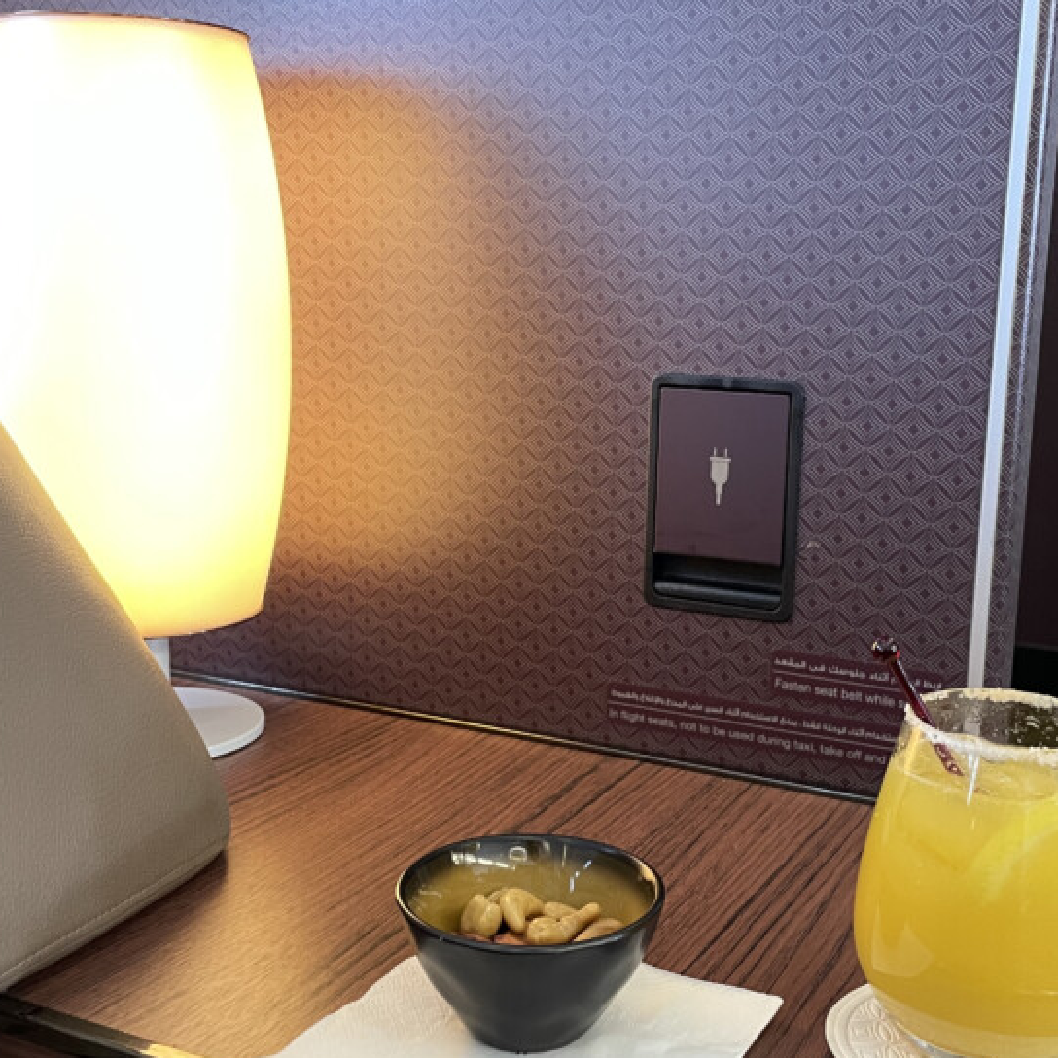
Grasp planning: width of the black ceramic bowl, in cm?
It's about 7.4 cm across.
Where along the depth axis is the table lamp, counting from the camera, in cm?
The table lamp sits about 83.8 cm away.
